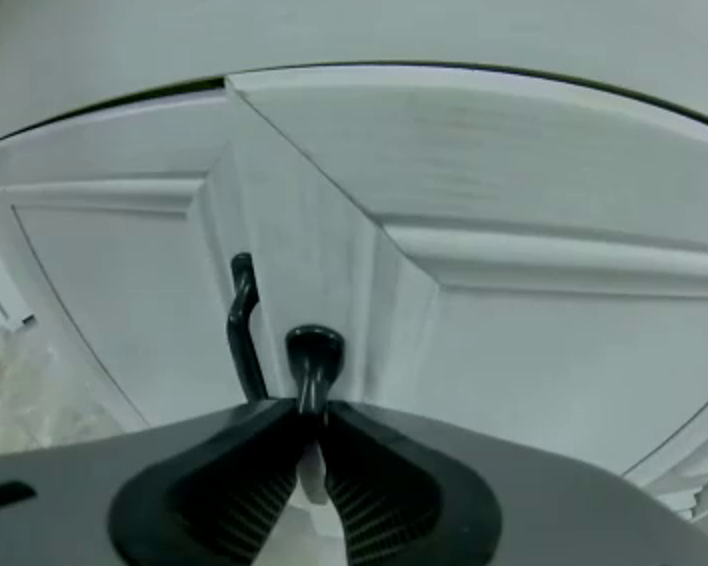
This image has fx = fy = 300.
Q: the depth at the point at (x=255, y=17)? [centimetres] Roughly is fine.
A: 6 cm
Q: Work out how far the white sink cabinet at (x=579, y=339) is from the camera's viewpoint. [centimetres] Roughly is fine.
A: 11 cm
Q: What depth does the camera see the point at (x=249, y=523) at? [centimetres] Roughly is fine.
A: 8 cm
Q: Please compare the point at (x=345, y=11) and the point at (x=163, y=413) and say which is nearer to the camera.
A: the point at (x=345, y=11)
